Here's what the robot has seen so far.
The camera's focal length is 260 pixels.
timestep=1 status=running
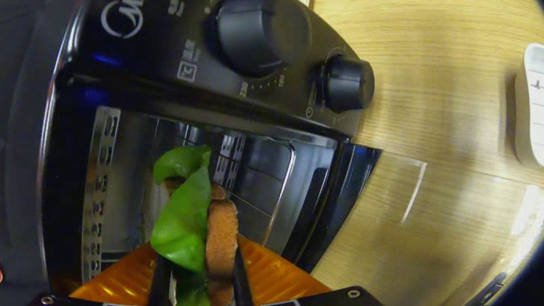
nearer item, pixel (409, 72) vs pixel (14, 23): Pixel (409, 72)
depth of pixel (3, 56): 231 millimetres
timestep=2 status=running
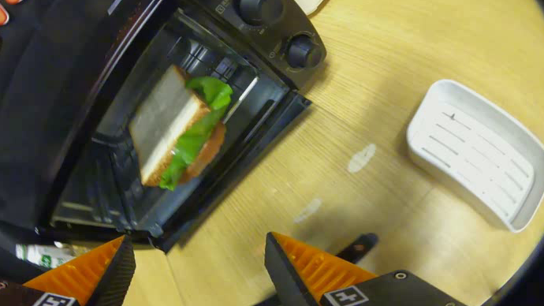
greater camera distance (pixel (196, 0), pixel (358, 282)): Pixel (196, 0)
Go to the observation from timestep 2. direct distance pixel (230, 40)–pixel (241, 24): 18 millimetres
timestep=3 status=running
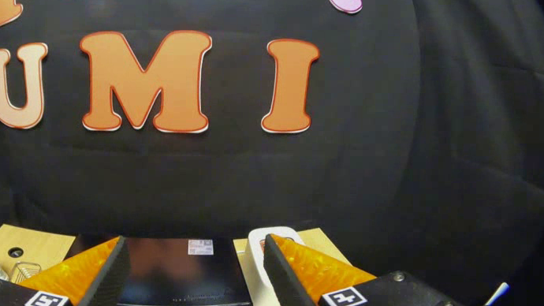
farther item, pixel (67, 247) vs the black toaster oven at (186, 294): Pixel (67, 247)
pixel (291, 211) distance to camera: 830 millimetres
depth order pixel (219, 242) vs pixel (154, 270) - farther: Pixel (219, 242)
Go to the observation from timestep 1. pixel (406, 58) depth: 179 millimetres
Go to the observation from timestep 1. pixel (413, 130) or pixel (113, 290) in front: Pixel (113, 290)
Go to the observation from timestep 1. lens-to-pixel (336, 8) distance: 216 millimetres
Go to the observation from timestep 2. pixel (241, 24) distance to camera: 171 millimetres
